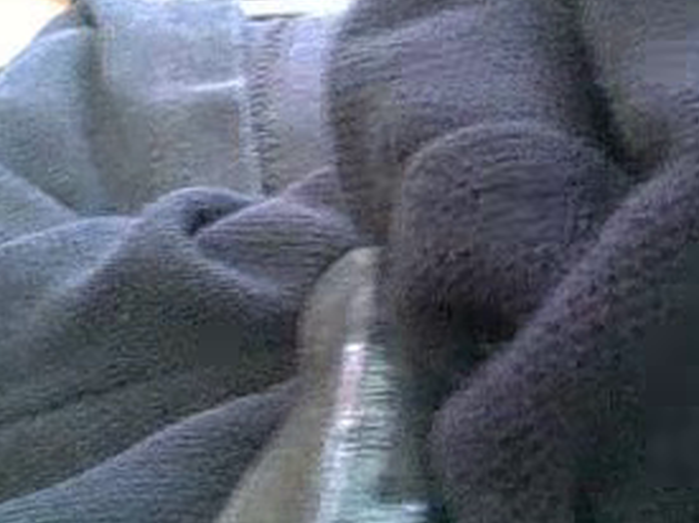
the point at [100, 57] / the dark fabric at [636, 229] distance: 17.4 centimetres
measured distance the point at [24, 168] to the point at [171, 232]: 7.6 centimetres
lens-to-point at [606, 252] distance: 6.0 centimetres
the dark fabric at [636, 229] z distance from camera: 5.9 centimetres
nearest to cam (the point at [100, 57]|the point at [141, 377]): The point at [141, 377]
